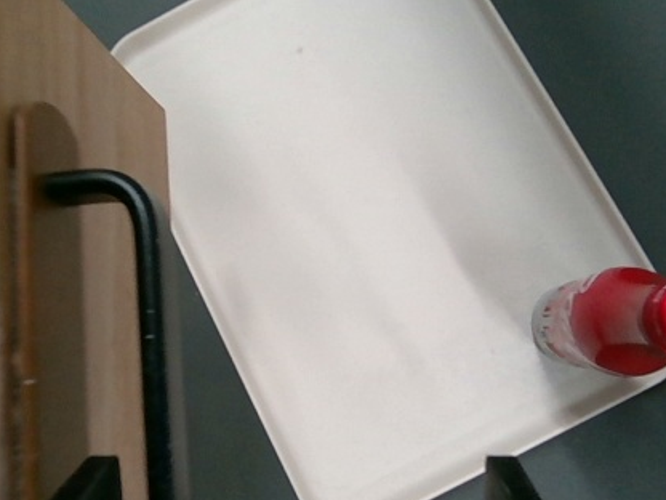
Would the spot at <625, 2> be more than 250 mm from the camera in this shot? yes
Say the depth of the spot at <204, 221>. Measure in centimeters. Roughly 44.0 cm.
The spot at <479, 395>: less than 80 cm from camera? yes
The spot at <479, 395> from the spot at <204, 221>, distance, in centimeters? Around 22.3 cm, point to point.
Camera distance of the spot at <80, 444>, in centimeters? The spot at <80, 444> sits about 16.9 cm away.
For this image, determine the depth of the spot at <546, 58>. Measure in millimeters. It's 427 mm away.
